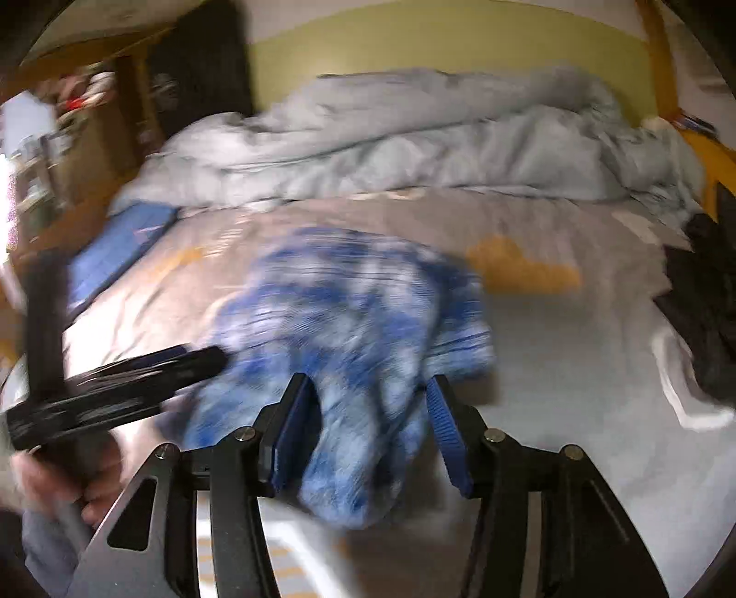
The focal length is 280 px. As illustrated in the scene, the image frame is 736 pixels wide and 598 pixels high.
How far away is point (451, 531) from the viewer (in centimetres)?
11.0

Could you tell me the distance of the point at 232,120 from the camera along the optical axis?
1.806 ft

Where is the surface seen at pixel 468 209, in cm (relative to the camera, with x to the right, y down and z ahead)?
(15.8, -15.0, 40.2)

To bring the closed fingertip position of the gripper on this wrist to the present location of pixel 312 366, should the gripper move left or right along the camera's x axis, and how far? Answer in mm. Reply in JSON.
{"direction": "left", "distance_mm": 27}

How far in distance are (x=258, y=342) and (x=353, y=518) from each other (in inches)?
4.35

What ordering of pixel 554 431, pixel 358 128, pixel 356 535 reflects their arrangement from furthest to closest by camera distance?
pixel 358 128
pixel 554 431
pixel 356 535

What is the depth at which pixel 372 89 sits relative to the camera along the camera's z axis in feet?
1.507

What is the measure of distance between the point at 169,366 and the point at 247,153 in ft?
1.863

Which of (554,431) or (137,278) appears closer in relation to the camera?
(554,431)

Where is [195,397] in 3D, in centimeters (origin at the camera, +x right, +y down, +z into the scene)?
(-10.4, 5.5, 14.3)

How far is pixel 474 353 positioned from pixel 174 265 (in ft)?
1.815

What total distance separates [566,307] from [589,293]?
42mm

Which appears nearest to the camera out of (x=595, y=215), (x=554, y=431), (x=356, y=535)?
(x=356, y=535)

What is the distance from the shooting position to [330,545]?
4.45 inches

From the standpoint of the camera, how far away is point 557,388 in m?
0.161

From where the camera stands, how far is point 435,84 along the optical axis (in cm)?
41.8

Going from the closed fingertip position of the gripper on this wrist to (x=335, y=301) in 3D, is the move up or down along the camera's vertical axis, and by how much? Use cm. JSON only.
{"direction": "up", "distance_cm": 4.0}

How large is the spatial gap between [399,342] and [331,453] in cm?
6.5

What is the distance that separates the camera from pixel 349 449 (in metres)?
0.102

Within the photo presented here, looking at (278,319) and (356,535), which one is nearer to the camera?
(356,535)

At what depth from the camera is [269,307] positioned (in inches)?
6.80

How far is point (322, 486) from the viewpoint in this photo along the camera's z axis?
9.3 cm

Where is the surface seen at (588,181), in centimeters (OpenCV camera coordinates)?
(41.4, -23.4, 36.9)

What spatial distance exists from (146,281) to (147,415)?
489mm

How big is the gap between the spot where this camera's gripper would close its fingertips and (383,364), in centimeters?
1.2

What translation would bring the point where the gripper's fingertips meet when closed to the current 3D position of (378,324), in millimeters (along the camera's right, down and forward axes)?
(5, -27, 21)
